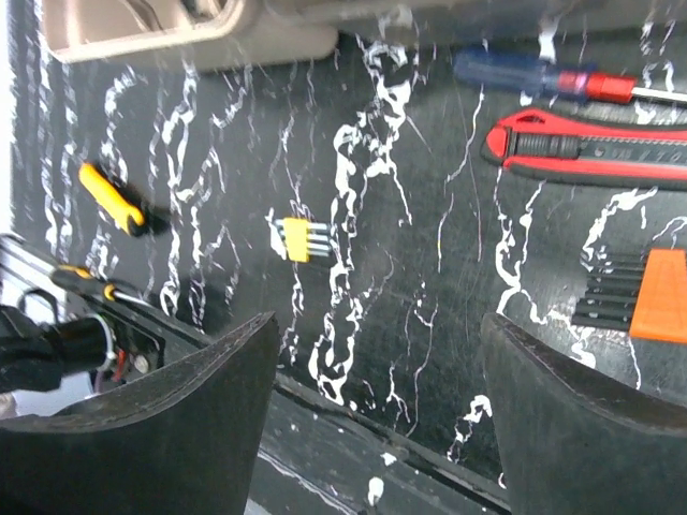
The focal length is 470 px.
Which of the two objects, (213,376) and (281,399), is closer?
(213,376)

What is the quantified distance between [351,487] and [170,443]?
340 mm

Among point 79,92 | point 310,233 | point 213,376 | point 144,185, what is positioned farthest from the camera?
point 79,92

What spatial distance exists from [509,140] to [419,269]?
0.107 meters

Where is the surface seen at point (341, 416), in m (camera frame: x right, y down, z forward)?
(-0.001, 0.129, 0.377)

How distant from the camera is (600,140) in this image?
23.8 cm

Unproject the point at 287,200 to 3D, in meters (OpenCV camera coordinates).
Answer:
(-0.046, -0.047, 0.390)

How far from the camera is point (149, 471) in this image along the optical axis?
0.071m

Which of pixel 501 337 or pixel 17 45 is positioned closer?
pixel 501 337

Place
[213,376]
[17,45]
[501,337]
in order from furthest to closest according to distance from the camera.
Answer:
[17,45], [501,337], [213,376]

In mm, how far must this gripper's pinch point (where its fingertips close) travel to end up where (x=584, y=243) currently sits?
174

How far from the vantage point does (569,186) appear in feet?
0.850

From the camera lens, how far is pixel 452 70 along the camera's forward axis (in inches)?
11.65

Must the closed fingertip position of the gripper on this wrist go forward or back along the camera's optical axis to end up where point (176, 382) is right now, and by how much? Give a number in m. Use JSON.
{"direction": "back", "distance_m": 0.058}

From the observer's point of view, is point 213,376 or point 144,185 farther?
point 144,185

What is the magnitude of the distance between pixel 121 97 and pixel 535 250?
457 millimetres

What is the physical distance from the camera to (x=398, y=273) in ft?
1.094

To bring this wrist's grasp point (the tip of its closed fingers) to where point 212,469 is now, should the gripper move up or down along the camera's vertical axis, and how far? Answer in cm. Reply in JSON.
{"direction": "down", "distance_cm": 2.3}

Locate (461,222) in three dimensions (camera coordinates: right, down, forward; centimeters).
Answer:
(7.8, -2.3, 30.2)

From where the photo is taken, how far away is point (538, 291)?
0.276 m

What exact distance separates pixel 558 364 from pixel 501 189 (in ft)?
0.679

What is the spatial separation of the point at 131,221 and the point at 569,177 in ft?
1.353

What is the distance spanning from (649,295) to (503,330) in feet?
0.530

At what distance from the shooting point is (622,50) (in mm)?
237

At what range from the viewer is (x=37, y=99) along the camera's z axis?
2.058 feet

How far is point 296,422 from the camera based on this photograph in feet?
1.338

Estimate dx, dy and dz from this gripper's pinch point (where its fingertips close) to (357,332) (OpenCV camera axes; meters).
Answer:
(0.006, 0.038, 0.210)
